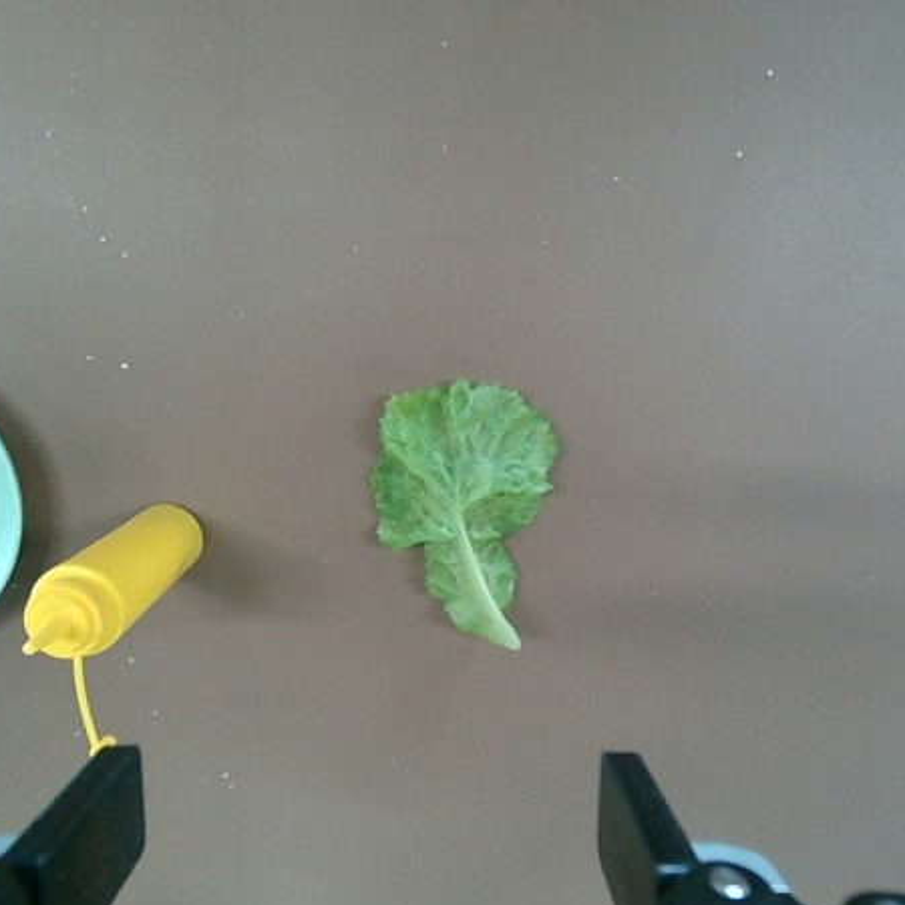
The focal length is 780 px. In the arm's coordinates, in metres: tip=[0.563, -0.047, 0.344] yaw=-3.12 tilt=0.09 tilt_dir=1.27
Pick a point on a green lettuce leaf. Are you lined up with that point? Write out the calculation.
Green lettuce leaf: pixel (461, 471)
Going straight down, the gripper lands at: (421, 478)
Error right in the image ≈ 0.025 m
Error up in the image ≈ 0.003 m
Image right, in the arm's axes = (cos(yaw), sin(yaw)) = (cos(-3.12), sin(-3.12)) = (-1.000, -0.022)
Image up, in the arm's axes = (-sin(yaw), cos(yaw)) = (0.022, -1.000)
Move = error right × image right + error up × image up = 0.025 × (-1.000, -0.022) + 0.003 × (0.022, -1.000) = (-0.025, -0.004) m
New position = tip + move = (0.563, -0.047) + (-0.025, -0.004) = (0.538, -0.051) m
Length of the move = √((-0.025)² + (-0.004)²) = 0.025 m
Lined up (within 0.02 m)? 0.025 ≥ 0.02, so no
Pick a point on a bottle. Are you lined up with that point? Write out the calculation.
Bottle: pixel (91, 598)
Going straight down, the gripper lands at: (421, 478)
Error right in the image ≈ -0.155 m
Error up in the image ≈ -0.033 m
Image right, in the arm's axes = (cos(yaw), sin(yaw)) = (cos(-3.12), sin(-3.12)) = (-1.000, -0.022)
Image up, in the arm's axes = (-sin(yaw), cos(yaw)) = (0.022, -1.000)
Move = error right × image right + error up × image up = -0.155 × (-1.000, -0.022) + (-0.033) × (0.022, -1.000) = (0.154, 0.036) m
New position = tip + move = (0.563, -0.047) + (0.154, 0.036) = (0.717, -0.011) m
Length of the move = √(0.154² + 0.036²) = 0.158 m
Lined up (within 0.02 m)? 0.158 ≥ 0.02, so no
